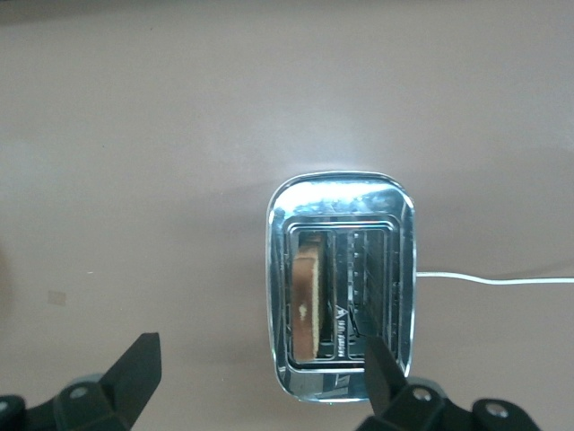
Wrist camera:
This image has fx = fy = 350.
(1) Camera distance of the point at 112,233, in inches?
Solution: 21.6 in.
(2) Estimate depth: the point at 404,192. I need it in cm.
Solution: 34.1 cm.
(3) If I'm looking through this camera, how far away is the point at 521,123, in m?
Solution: 0.507 m.
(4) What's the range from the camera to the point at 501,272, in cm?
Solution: 53.4 cm.
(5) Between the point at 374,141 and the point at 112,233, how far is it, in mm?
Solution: 432 mm.
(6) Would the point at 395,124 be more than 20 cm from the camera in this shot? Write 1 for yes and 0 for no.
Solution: 1
